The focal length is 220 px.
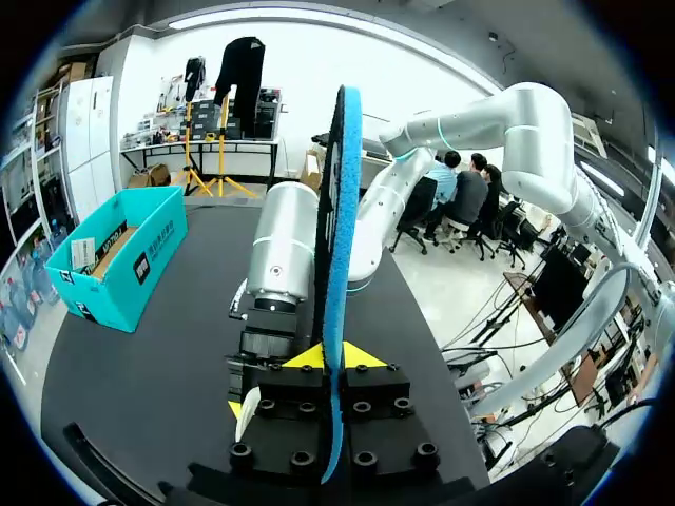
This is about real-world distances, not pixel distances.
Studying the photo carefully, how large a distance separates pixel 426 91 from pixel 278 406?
3.672m

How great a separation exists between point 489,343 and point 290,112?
11.034 feet

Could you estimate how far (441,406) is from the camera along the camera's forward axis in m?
0.336

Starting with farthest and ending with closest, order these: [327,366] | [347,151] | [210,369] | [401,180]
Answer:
1. [401,180]
2. [210,369]
3. [327,366]
4. [347,151]

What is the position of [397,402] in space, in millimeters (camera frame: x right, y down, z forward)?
(22, 52, 66)

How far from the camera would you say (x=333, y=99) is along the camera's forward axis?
7.826ft

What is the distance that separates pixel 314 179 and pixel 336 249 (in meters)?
2.321

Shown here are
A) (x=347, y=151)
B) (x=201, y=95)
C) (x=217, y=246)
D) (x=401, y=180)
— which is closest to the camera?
(x=347, y=151)

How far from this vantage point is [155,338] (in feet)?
1.047

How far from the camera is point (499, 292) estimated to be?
6.795ft

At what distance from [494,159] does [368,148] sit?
8.425ft

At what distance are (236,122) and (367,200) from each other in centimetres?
243.5

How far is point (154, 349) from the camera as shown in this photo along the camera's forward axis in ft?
0.990

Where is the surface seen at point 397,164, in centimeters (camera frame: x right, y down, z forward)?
(15.2, -23.1, 50.3)

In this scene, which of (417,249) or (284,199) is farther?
(417,249)

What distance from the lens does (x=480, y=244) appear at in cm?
277.9

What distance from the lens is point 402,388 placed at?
7.1cm

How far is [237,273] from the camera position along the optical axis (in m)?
0.524

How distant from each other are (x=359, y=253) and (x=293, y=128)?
113.08 inches

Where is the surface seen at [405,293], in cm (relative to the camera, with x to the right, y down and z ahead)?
(19.4, 9.8, 59.5)

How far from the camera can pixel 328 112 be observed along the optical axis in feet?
8.172

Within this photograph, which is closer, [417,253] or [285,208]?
[285,208]

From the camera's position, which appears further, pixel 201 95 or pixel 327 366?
pixel 201 95
